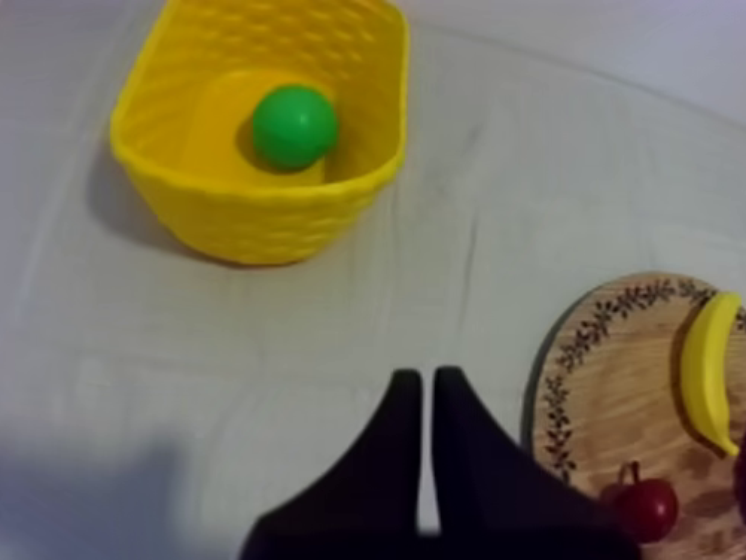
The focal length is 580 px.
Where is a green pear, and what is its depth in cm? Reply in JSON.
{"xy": [294, 127], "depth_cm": 42.6}
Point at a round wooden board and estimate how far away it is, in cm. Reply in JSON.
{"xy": [596, 365], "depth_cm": 45.1}
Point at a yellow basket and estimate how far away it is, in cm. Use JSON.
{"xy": [188, 186], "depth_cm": 32.1}
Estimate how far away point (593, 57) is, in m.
0.67
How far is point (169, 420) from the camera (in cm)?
36.6
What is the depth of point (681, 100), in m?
0.70
